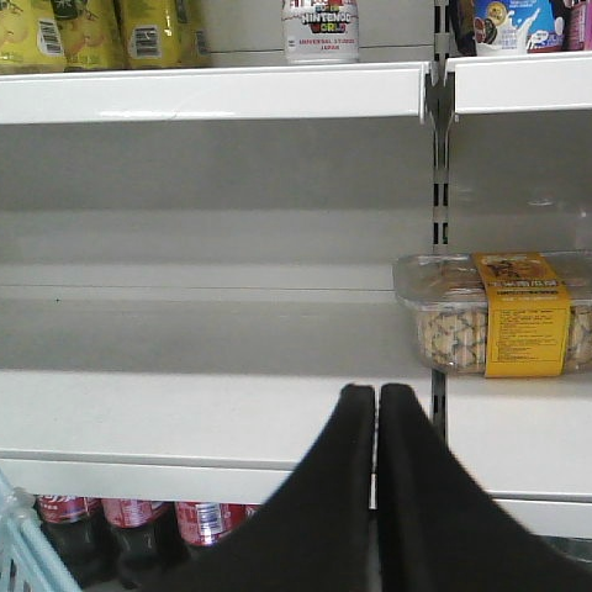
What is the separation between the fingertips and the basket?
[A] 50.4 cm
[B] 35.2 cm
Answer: [B]
